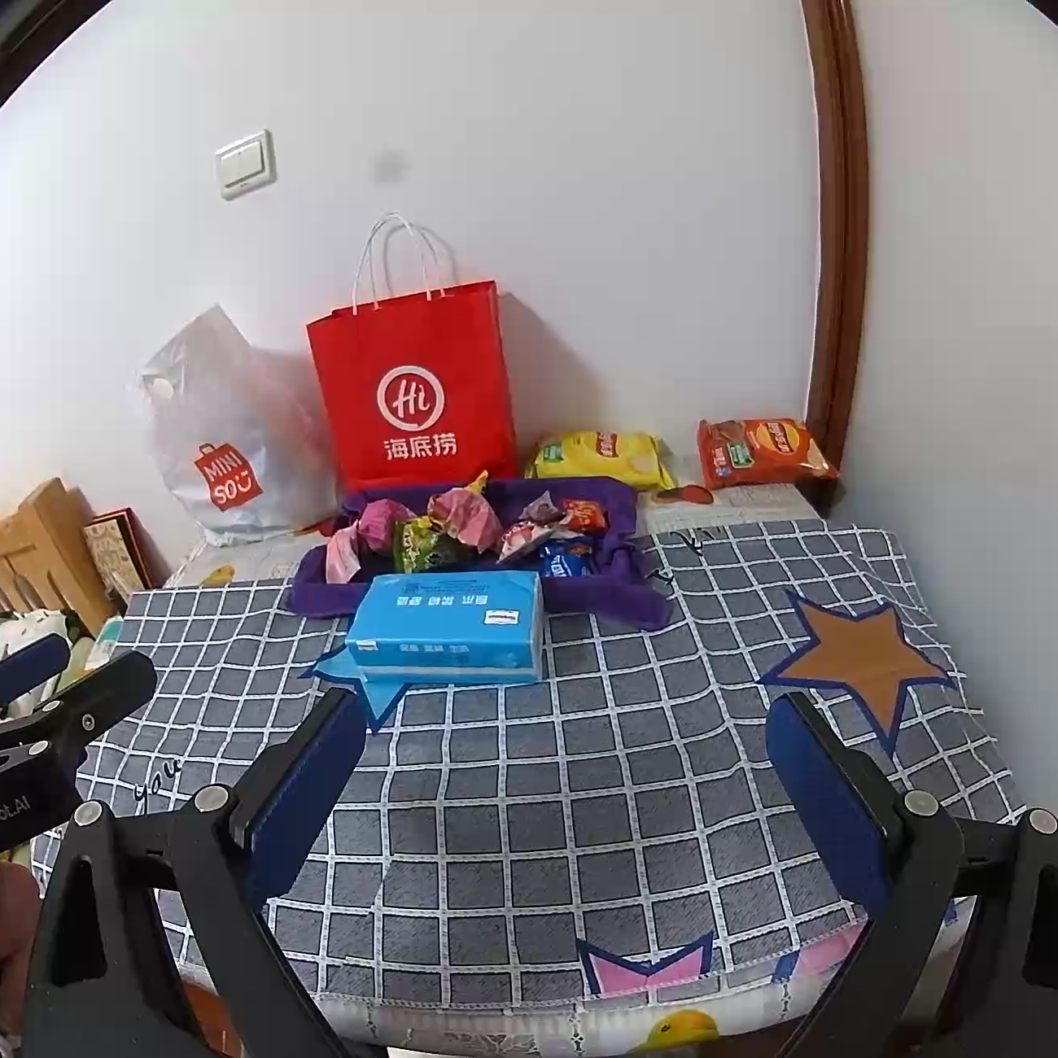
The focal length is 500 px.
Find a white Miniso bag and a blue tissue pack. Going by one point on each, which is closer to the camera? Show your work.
White Miniso bag: pixel (238, 427), depth ≈ 50.1 cm
Blue tissue pack: pixel (418, 626), depth ≈ 37.7 cm
Compare the depths: 37.7 < 50.1
Answer: blue tissue pack
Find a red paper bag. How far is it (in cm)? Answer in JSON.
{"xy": [409, 373], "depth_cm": 53.5}
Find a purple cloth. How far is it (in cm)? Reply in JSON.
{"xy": [618, 592], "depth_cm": 43.6}
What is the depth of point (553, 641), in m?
0.432
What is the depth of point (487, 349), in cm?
52.1
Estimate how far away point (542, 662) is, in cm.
41.4
